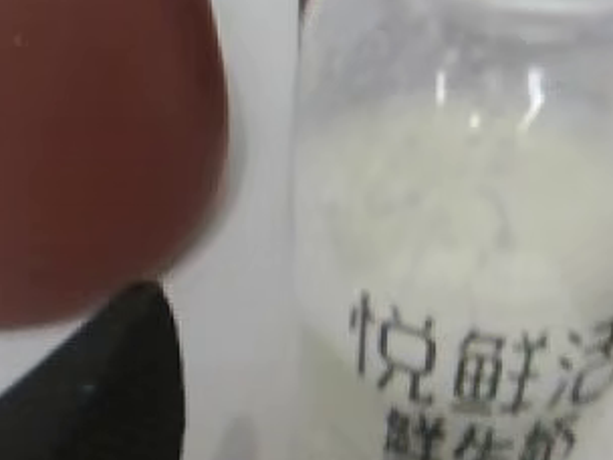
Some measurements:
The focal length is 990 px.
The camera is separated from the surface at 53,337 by 21.1 cm.
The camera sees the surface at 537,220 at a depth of 10.4 cm.
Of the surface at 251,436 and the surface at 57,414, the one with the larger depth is the surface at 251,436.
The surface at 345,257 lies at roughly 11.5 cm from the camera.
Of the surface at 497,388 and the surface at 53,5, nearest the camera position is the surface at 497,388.
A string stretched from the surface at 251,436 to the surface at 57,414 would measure 10.6 cm.
